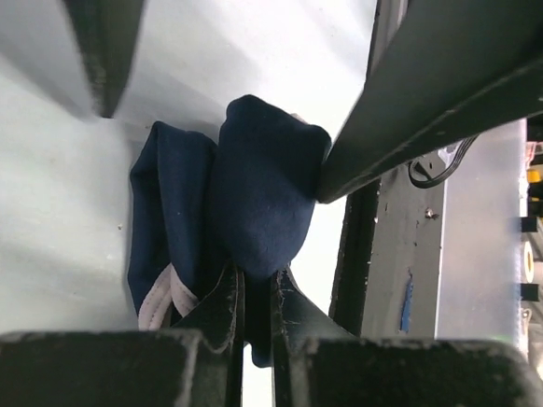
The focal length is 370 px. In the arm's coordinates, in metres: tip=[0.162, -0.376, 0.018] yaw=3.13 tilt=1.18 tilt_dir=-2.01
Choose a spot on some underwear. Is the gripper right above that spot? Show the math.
Underwear: at (259, 187)
Going straight down, the gripper lands at: (231, 270)
Error right in the picture ≈ -0.022 m (measured in the arm's xy plane; from this camera angle, the point appears right of the landing spot)
Error up in the picture ≈ 0.027 m
Picture right, in the arm's axes = (cos(yaw), sin(yaw)) = (cos(3.13), sin(3.13)) = (-1.000, 0.012)
Picture up, in the arm's axes = (-sin(yaw), cos(yaw)) = (-0.012, -1.000)
Move = error right · picture right + error up · picture up = -0.022 · (-1.000, 0.012) + 0.027 · (-0.012, -1.000) = (0.022, -0.027) m
Target = tip + move = (0.162, -0.376) + (0.022, -0.027) = (0.184, -0.403) m
Length of the move = √(0.022² + (-0.027)²) = 0.035 m
Lined up (within 0.02 m)? 0.035 ≥ 0.02, so no
